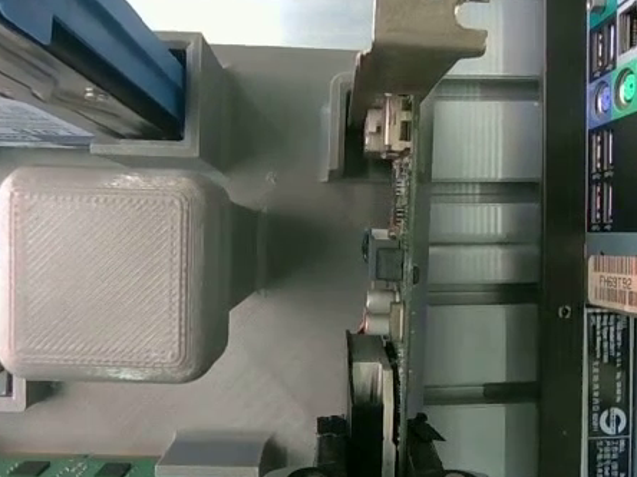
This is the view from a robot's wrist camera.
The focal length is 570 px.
The vector from the surface at <231, 351> to the surface at <464, 255> has a length of 98mm.
Measured from the camera, the surface at <126, 364> is 75mm away.
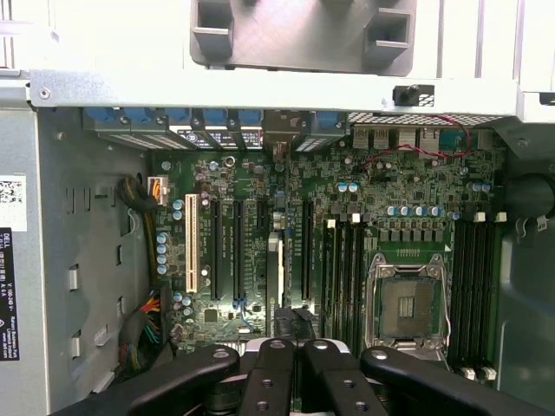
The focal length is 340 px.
The vector from the motherboard near <261, 199> to the surface at <14, 56> has a length of 253mm.
Measured from the camera, the green board near <408, 195> is 312mm away.
